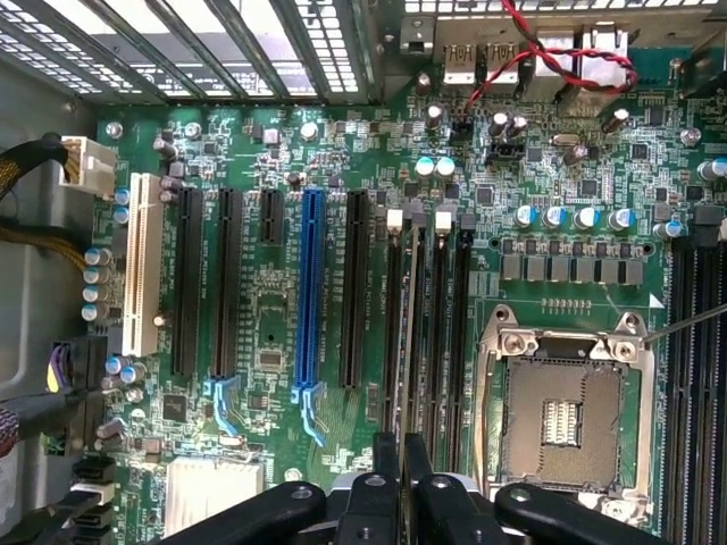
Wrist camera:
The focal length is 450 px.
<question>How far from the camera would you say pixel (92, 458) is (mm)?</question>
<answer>About 222 millimeters</answer>
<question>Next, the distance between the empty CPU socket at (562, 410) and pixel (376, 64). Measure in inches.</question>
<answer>About 6.8 inches</answer>
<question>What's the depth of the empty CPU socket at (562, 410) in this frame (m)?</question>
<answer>About 0.200 meters</answer>
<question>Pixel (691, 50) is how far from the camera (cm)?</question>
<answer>About 18.6 centimeters</answer>
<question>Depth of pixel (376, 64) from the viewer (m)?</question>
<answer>About 0.186 meters</answer>
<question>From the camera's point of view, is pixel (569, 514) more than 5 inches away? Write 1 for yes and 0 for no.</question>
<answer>0</answer>
